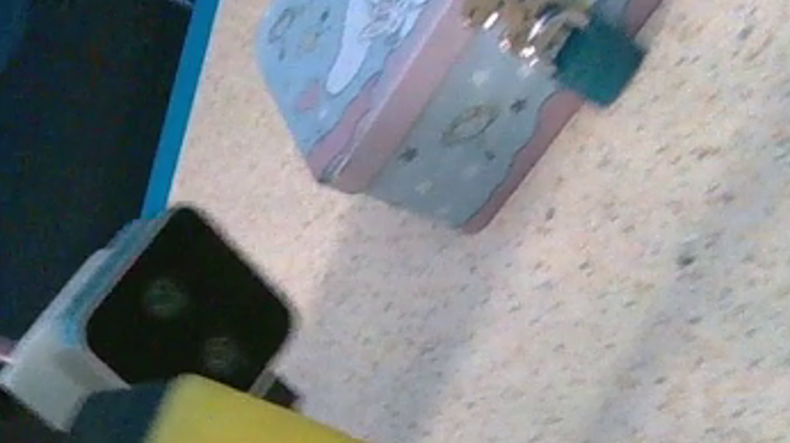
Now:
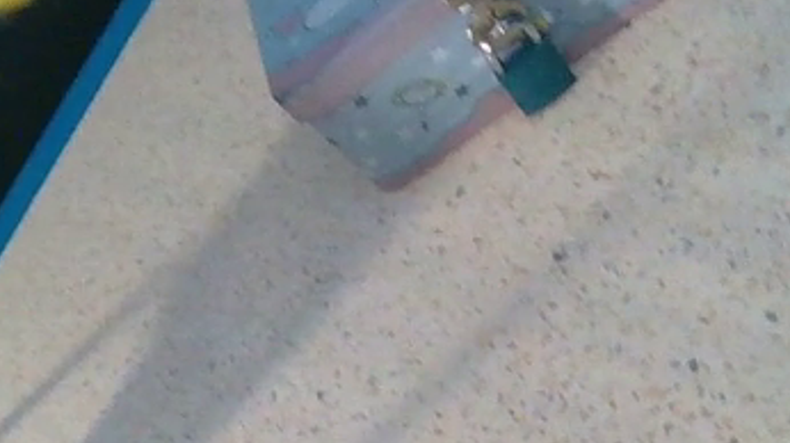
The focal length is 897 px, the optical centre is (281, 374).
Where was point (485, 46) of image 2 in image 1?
[528, 52]
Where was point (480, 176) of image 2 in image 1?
[568, 191]
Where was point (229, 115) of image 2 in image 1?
[292, 193]
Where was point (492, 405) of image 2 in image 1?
out of view
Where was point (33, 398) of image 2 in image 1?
out of view
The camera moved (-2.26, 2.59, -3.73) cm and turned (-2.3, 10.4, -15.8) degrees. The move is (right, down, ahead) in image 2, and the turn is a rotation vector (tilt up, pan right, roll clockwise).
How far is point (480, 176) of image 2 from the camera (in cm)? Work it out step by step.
Same point in image 1: (568, 191)
Lens distortion: small
With the camera's turn undone = (568, 191) rotated by (2.3, -10.4, 15.8) degrees = (442, 223)
Disparity in y = 223 - 176 = 47 px
Pixels from centre = 223 - 374 = -151 px
Depth = (focal length * move down - pixels from centre * move ahead) / disparity = (897 * 2.59 - (-151) * (-3.73)) / 47 = (2323.23 - 563.23) / 47 = 1760 / 47 = 37.4 cm
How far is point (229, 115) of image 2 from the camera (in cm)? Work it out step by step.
Same point in image 1: (292, 193)
Lens distortion: small
With the camera's turn undone = (292, 193) rotated by (2.3, -10.4, 15.8) degrees = (184, 141)
Disparity in x = 184 - 229 = -45 px
Pixels from centre = 184 - 281 = -97 px
Depth = (focal length * move right - pixels from centre * move ahead) / disparity = (897 * (-2.26) - (-97) * (-3.73)) / (-45) = (-2027.22 - 361.81) / (-45) = -2389.03 / (-45) = 53.1 cm
